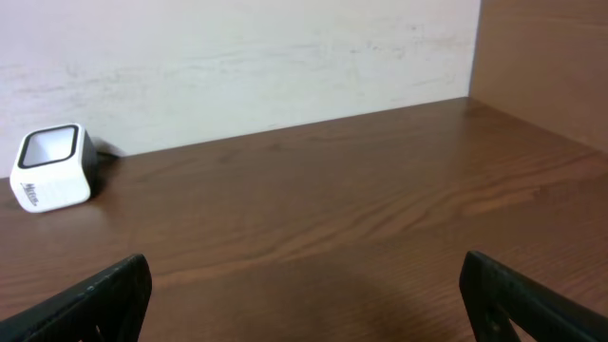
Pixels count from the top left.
| z offset pixel (280, 61) from pixel (583, 277) | 29.0 cm |
| true distance pixel (446, 325) to pixel (280, 61) | 47.6 cm |
| pixel (446, 325) depth from viewpoint | 24.2 cm |
| farther target (pixel (37, 204), pixel (588, 283)) | Pixel (37, 204) |
| pixel (588, 283) to pixel (37, 204) straight line | 63.7 cm |
